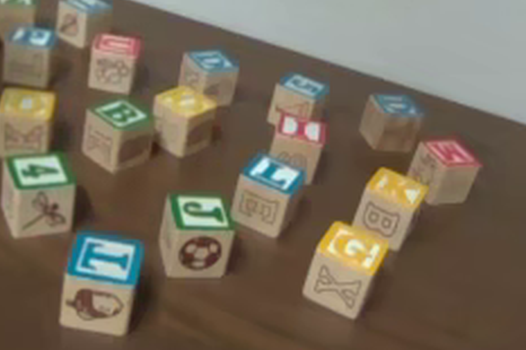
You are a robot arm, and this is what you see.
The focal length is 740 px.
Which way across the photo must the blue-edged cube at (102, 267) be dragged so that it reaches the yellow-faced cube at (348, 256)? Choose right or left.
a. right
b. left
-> a
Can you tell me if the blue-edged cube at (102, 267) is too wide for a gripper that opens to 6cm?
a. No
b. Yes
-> a
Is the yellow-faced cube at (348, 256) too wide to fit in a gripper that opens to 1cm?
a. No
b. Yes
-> b
